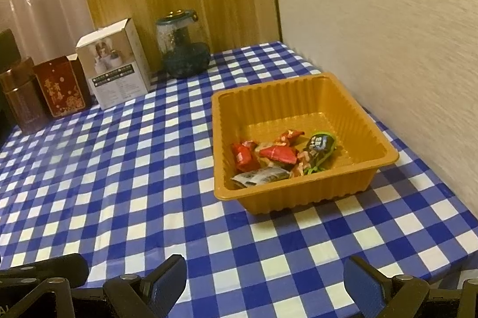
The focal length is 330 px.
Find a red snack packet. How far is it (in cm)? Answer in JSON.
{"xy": [284, 154], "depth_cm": 43.7}
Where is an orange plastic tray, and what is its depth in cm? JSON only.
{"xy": [316, 103], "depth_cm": 57.3}
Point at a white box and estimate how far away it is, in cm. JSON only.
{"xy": [113, 59], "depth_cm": 68.8}
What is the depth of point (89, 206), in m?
0.481
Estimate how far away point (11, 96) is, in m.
0.660
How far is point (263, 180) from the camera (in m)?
0.390
